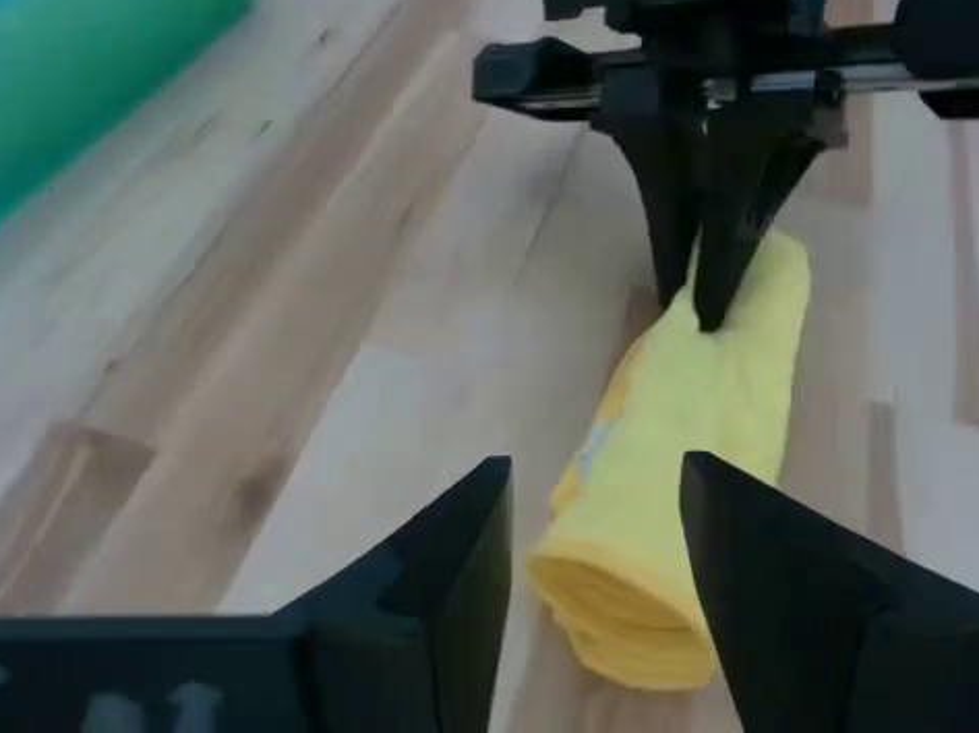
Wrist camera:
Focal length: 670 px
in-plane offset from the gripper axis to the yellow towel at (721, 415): Right 0.051 m / down 0.033 m.
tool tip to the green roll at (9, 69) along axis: 0.186 m.
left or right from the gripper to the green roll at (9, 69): Left.
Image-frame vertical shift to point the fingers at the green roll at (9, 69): Up.
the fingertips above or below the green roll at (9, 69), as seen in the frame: Below.
